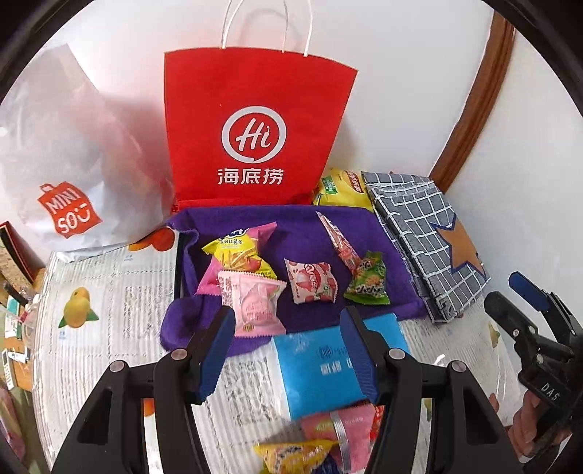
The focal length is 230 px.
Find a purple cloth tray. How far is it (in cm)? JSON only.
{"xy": [300, 239], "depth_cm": 36.4}
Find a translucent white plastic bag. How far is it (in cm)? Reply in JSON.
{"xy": [104, 171], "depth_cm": 18.2}
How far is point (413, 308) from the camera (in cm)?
28.7
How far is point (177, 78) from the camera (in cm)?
16.5
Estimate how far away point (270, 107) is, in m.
0.229
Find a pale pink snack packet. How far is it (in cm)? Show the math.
Location: (251, 295)
Endpoints: (251, 337), (252, 273)
Apparent size = √((252 - 251)² + (337 - 273)²) = 64 px
True size ≈ 7.2 cm
Depth = focal length × true size / apparent size = 230 × 7.2 / 64 = 25.9 cm
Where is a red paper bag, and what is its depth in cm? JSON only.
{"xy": [254, 119], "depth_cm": 23.8}
